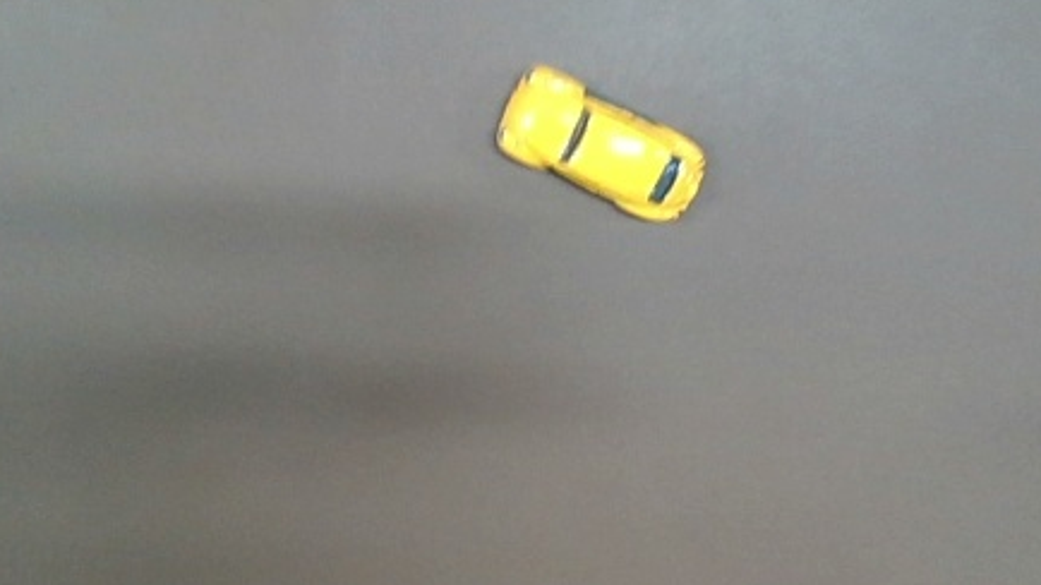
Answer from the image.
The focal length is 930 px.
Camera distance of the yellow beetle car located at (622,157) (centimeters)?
It's about 45 cm away.
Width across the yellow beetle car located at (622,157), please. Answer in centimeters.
Something like 4 cm.
